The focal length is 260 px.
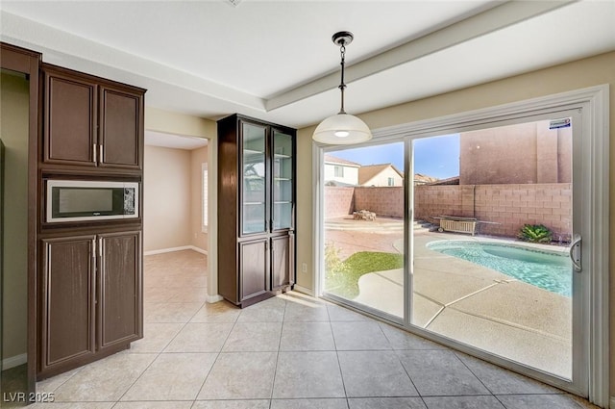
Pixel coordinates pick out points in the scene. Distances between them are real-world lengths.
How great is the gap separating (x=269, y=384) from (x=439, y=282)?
1.88 metres

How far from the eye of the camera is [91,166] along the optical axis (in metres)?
2.17

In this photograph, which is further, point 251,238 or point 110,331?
point 251,238

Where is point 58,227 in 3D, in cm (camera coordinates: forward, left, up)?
(203, 194, -18)

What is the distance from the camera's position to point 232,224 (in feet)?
11.0

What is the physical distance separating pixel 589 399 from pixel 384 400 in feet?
4.77

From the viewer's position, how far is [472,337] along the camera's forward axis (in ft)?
8.02

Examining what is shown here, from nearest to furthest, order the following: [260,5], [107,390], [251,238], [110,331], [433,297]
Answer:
[260,5], [107,390], [110,331], [433,297], [251,238]

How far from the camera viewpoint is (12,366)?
218 cm

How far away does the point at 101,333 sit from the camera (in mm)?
2240

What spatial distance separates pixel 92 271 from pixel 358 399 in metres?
2.34

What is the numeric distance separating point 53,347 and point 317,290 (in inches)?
108

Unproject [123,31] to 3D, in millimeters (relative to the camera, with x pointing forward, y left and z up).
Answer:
(1857, 1310, 1231)

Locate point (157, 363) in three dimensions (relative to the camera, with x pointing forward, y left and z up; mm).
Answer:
(2252, 1298, -1369)

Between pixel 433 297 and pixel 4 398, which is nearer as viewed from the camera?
pixel 4 398

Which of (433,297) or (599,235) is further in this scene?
(433,297)

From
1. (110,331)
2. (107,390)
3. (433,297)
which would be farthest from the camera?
(433,297)

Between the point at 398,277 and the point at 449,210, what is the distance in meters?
0.95

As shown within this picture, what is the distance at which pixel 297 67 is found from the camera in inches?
93.0

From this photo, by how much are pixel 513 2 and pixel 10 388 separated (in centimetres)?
428

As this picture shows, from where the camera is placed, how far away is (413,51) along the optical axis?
193 centimetres

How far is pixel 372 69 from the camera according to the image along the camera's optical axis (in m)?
2.17

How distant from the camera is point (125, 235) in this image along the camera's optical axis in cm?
237
